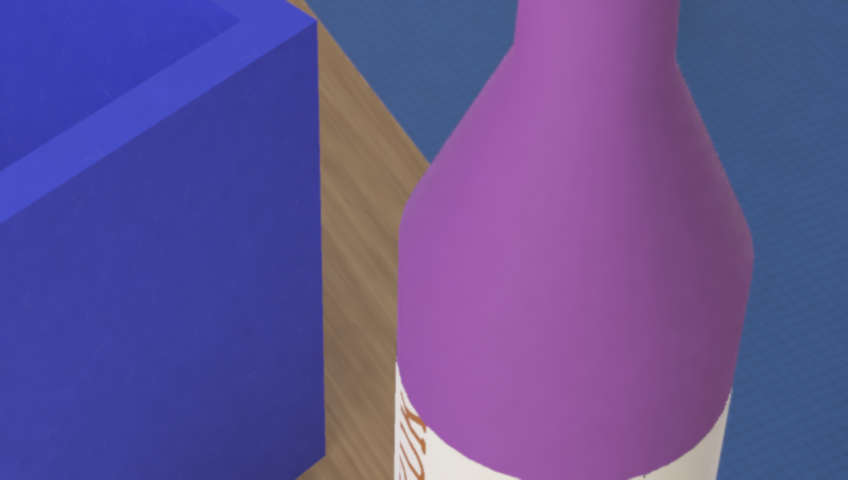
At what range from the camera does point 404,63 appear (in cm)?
192.0

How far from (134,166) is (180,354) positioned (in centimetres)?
7.4

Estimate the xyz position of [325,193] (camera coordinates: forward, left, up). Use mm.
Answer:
(746, 34, 16)

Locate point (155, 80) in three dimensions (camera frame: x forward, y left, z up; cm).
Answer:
(52.8, 6.5, 3.8)

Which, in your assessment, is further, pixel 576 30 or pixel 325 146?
pixel 325 146

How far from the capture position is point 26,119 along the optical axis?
2.161ft

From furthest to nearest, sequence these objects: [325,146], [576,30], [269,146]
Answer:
[325,146]
[269,146]
[576,30]

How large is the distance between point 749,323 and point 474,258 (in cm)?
129.1

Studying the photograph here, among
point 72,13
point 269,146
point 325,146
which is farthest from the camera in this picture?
point 325,146

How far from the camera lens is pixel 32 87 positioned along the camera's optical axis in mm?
645

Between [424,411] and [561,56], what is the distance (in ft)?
0.323

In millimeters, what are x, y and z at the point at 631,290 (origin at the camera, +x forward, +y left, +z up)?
(437, -41, -10)

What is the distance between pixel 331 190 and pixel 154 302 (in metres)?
0.199

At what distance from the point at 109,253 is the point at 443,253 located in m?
0.113

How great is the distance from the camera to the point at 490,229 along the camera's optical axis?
0.439 m

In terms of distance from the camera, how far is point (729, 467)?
5.272ft

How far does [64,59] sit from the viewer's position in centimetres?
62.1

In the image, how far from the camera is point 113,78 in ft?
1.991

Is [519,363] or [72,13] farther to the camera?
[72,13]

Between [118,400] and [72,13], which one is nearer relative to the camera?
[118,400]

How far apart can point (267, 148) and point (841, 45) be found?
4.786 ft

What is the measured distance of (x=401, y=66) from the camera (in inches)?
75.47

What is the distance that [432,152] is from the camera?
184.0 cm
